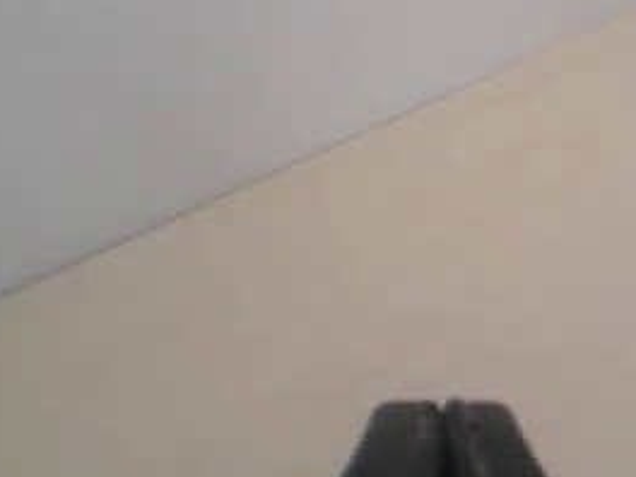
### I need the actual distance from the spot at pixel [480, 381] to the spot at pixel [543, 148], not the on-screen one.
about 23.6cm

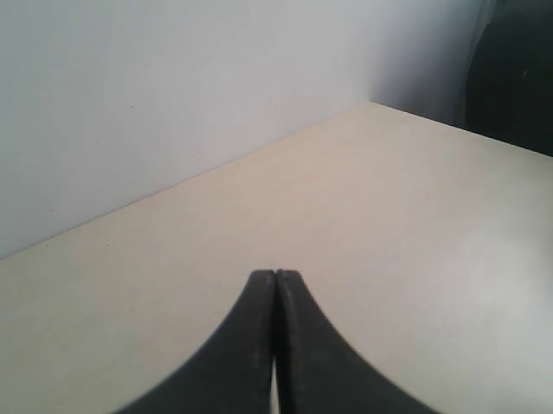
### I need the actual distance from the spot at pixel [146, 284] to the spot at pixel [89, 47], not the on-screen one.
about 32.9cm

